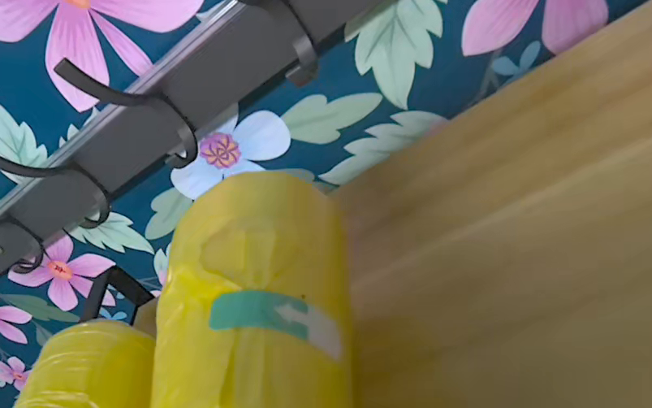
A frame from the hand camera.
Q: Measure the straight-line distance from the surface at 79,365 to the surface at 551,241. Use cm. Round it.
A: Estimated: 13 centimetres.
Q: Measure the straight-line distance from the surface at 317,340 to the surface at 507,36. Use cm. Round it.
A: Estimated: 23 centimetres.
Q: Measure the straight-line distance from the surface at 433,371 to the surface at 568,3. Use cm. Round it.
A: Estimated: 21 centimetres.
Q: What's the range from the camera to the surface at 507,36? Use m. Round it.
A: About 0.30 metres.
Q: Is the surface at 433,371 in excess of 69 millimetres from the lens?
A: yes
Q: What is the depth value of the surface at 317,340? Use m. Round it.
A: Roughly 0.11 metres.
